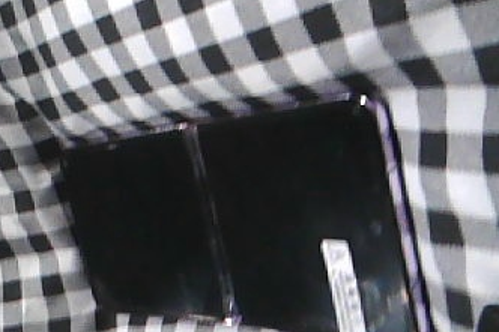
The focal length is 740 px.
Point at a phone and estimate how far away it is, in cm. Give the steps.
Location: (265, 217)
Opposite edges: (223, 118), (258, 324)
Span in the image = √((258 − 223)² + (324 − 118)²) = 209 px
Physical span ≈ 7.4 cm
Distance = focal length × physical span ÷ span in the image = 740 × 7.4 ÷ 209 = 26.2 cm
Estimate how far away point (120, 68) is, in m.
0.274
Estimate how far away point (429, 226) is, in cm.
20.3
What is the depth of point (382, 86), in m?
0.204
